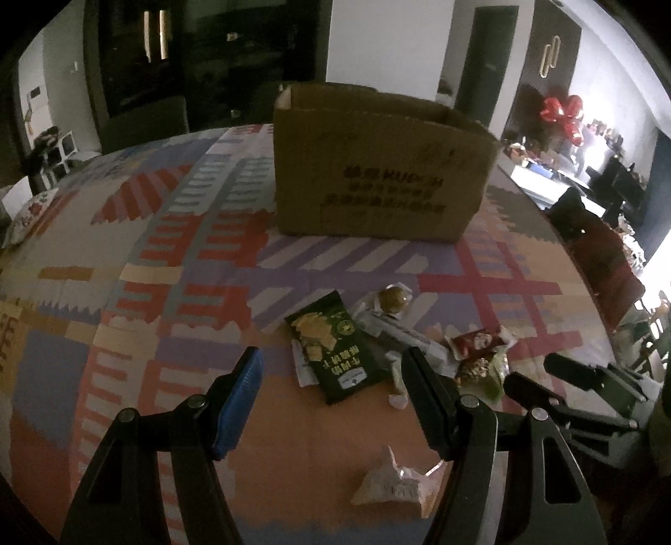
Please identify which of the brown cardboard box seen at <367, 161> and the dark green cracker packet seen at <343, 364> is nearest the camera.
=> The dark green cracker packet is closest.
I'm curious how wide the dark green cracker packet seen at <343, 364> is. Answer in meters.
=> Looks like 0.047 m.
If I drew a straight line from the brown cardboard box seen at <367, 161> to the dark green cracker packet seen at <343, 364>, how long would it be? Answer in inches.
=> Around 7.0 in.
